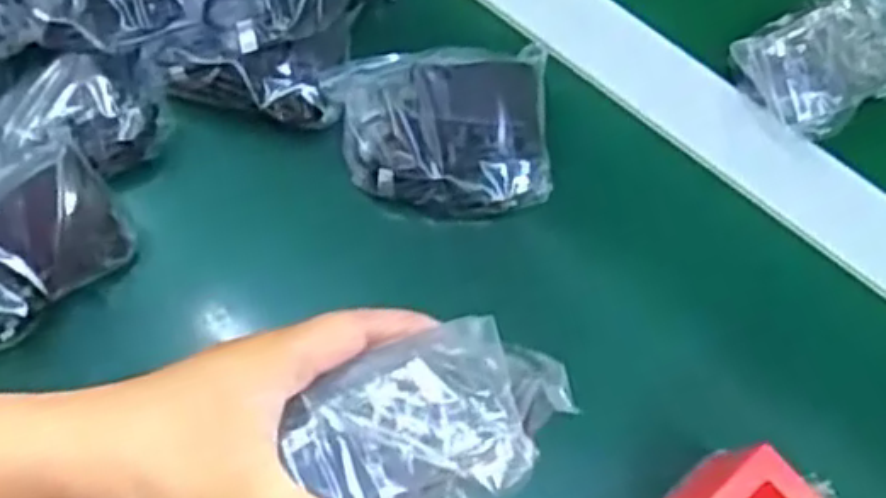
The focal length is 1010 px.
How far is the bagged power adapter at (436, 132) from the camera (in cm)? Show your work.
Opposite edges: (322, 89), (545, 89)
True size: about 12.3 cm
Size in the image = 545 - 322 = 223 px
Depth = focal length * true size / size in the image = 1010 * 12.3 / 223 = 55.7 cm
